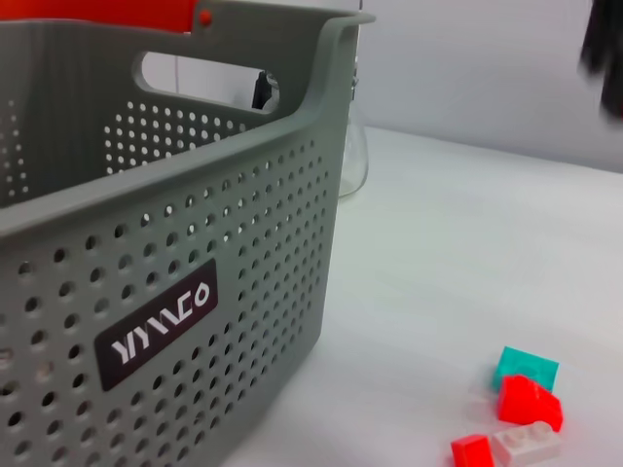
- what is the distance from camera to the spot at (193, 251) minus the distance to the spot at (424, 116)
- Roughly -646 millimetres
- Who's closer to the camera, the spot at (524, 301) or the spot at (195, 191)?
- The spot at (195, 191)
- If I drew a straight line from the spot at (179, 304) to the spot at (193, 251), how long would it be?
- Roughly 19 millimetres
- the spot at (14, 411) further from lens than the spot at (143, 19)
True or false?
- False
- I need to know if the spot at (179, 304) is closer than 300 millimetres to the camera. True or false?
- True
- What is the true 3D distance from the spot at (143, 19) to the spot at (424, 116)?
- Roughly 546 millimetres
